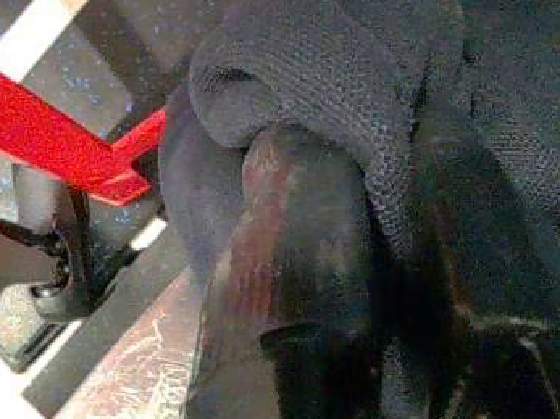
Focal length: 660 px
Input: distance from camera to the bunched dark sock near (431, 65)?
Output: roughly 92mm
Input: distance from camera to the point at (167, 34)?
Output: roughly 668mm
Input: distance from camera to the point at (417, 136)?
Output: roughly 75mm
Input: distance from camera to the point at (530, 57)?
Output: roughly 128mm
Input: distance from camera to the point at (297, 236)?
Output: roughly 63mm
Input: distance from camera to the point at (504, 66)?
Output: roughly 120mm
